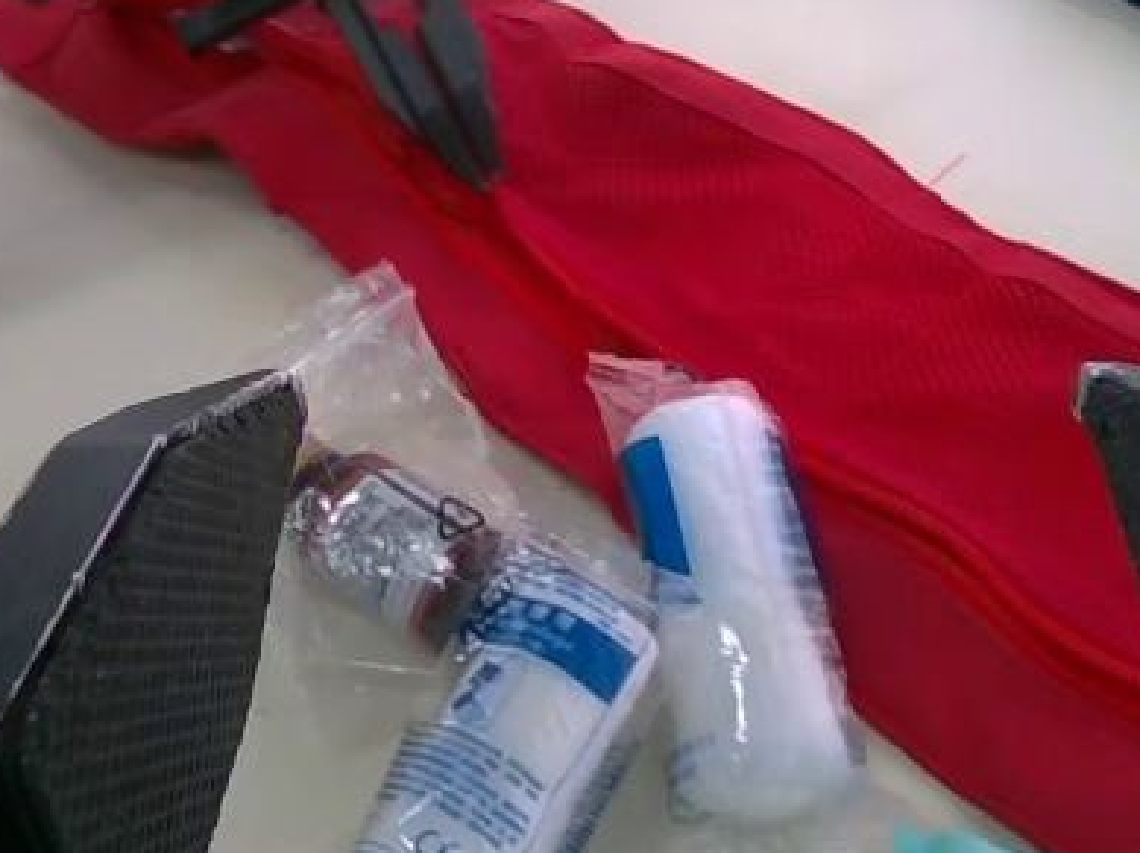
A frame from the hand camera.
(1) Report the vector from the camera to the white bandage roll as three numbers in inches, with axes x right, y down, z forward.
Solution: (1.4, 3.0, 8.5)
